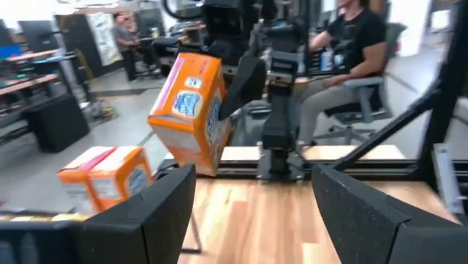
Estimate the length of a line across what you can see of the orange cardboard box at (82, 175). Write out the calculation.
True span ≈ 8.8 cm
Edges: (76, 209), (88, 148)
Span in the image = sqrt((88 - 76)^2 + (209 - 148)^2) = 62 px
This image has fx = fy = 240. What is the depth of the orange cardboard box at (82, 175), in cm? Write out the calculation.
Depth = focal length * true span / span in the image = 240 * 8.8 / 62 = 34.1 cm
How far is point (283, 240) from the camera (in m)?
0.50
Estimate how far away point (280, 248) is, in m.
0.48
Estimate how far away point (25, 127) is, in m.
3.10
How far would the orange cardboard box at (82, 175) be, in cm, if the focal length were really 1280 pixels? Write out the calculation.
Depth = focal length * true span / span in the image = 1280 * 8.8 / 62 = 181.7 cm
